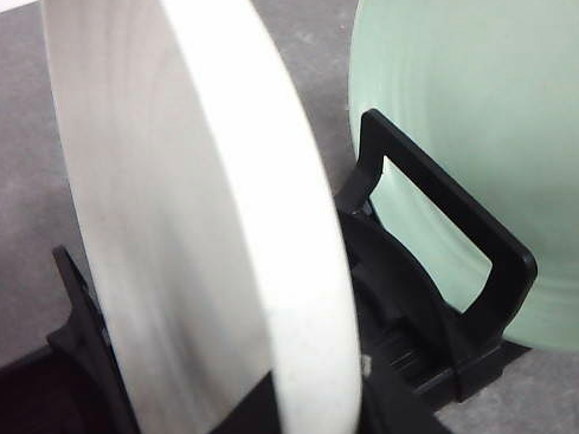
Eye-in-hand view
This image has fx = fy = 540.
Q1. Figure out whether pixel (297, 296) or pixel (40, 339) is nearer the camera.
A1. pixel (297, 296)

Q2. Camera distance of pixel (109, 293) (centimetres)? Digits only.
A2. 22.7

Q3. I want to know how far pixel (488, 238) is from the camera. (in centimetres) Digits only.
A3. 20.3

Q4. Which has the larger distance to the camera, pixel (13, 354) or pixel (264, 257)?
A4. pixel (13, 354)

